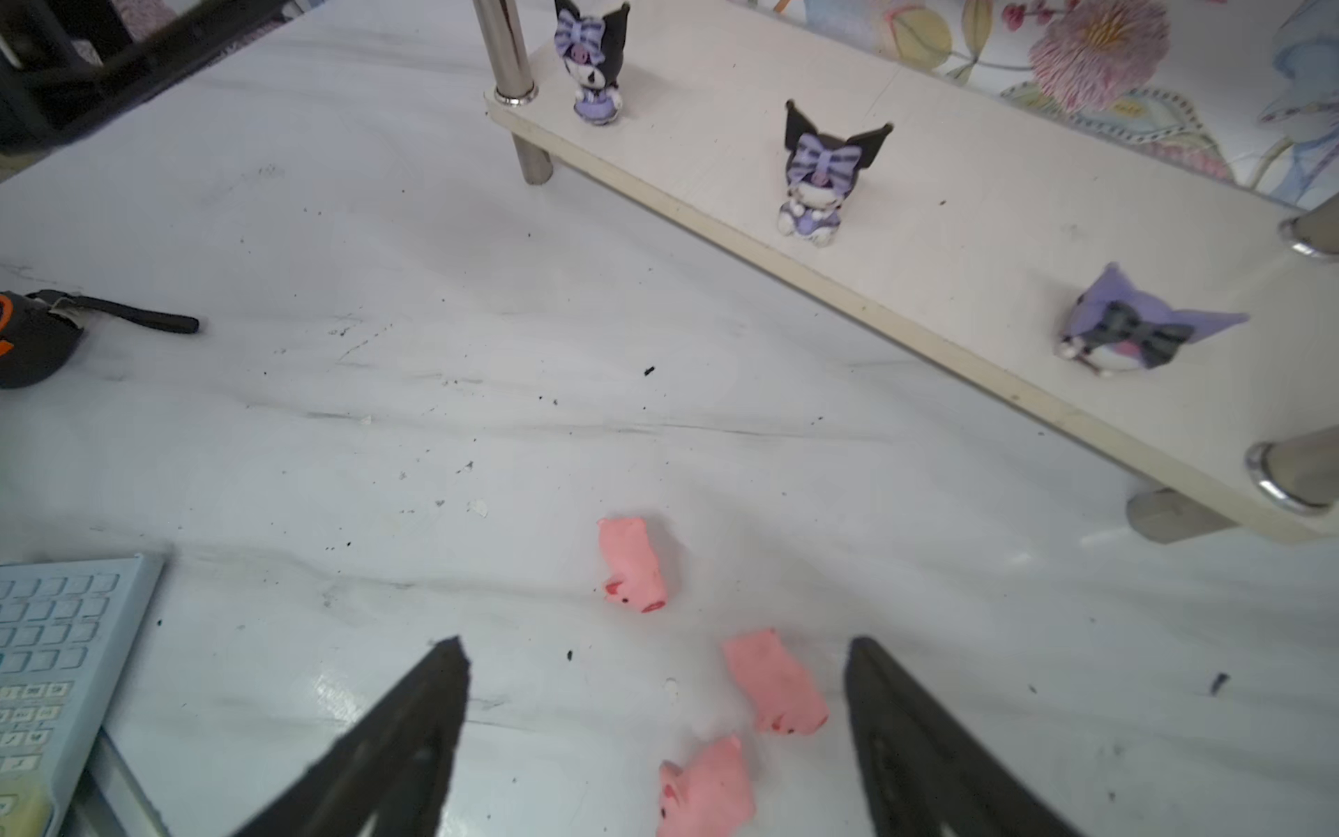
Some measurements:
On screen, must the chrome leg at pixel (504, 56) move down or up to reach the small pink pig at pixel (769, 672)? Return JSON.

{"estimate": "down"}

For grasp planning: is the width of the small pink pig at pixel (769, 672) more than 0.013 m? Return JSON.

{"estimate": true}

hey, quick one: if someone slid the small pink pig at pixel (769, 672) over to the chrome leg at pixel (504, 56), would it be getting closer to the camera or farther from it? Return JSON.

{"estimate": "farther"}

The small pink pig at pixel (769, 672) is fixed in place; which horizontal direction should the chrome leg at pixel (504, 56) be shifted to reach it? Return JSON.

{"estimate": "right"}

